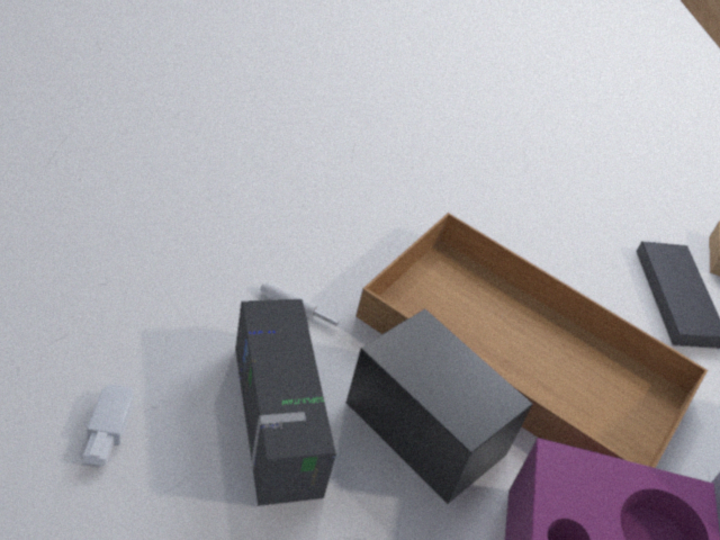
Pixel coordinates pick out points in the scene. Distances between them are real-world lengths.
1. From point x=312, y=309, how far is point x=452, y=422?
0.14 m
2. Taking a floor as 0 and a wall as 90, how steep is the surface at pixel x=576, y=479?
0°
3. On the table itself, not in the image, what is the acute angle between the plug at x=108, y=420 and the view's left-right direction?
84°
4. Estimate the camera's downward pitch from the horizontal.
44°
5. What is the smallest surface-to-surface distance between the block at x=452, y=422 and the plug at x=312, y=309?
0.05 m
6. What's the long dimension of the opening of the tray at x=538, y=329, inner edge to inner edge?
0.21 m
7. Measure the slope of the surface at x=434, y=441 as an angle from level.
90°
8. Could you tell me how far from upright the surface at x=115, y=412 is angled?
90°
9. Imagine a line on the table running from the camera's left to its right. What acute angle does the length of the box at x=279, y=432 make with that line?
78°
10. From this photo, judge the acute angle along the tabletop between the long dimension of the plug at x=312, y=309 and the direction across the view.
27°
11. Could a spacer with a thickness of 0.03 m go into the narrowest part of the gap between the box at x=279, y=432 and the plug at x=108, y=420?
yep
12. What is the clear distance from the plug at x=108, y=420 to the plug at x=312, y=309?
0.11 m
